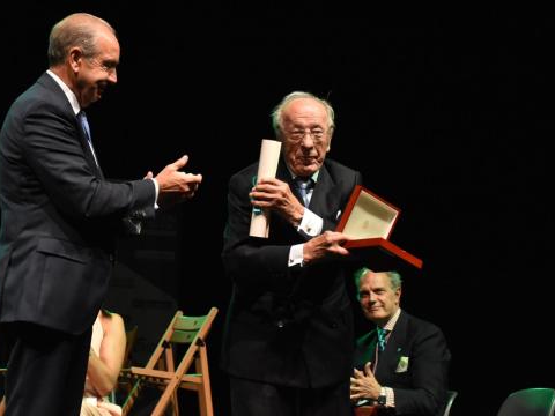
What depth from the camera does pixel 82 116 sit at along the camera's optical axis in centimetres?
451

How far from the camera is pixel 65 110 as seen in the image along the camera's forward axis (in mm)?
4297

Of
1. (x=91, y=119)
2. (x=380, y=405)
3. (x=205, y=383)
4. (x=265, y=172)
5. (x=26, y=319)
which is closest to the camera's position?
(x=26, y=319)

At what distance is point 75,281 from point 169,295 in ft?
25.5

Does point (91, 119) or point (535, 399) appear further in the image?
point (91, 119)

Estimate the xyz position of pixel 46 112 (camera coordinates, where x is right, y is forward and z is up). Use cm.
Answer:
(-56, 425, 23)

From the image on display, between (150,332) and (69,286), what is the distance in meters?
7.54

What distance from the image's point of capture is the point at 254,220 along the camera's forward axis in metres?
4.85

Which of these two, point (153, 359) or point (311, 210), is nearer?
point (311, 210)

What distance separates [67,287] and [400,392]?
3.32 m

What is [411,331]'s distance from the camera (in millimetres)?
7851

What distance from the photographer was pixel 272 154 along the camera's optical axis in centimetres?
479

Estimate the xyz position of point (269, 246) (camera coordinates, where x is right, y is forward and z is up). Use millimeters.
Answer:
(-20, 4766, -105)

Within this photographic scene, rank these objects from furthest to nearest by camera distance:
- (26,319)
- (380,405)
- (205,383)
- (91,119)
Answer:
(91,119) → (205,383) → (380,405) → (26,319)

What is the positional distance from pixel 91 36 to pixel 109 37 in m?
0.07

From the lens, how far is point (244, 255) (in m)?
4.80

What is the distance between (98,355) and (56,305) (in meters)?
3.84

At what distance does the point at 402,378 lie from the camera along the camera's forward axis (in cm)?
758

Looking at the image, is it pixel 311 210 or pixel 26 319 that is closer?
pixel 26 319

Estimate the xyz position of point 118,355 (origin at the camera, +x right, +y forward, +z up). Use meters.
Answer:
(-0.72, 8.00, -0.67)

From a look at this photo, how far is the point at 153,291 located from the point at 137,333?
405 mm

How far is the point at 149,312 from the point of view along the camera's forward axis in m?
11.8

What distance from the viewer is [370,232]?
15.8 feet
